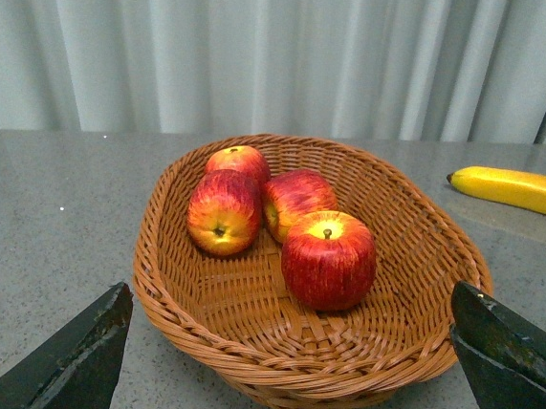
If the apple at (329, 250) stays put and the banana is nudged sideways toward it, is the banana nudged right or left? Left
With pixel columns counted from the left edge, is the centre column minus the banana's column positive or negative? Negative
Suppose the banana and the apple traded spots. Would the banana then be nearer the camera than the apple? Yes
